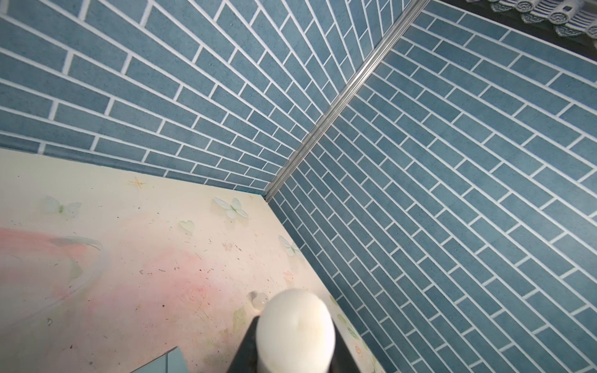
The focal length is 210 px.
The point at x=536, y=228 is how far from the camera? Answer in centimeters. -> around 50.3 cm
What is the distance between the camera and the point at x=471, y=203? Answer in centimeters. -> around 56.7 cm
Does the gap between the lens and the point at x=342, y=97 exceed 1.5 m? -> no
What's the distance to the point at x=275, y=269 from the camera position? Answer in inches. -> around 22.7 in
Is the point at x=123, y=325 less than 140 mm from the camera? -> no
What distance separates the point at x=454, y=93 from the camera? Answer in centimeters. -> around 60.0 cm
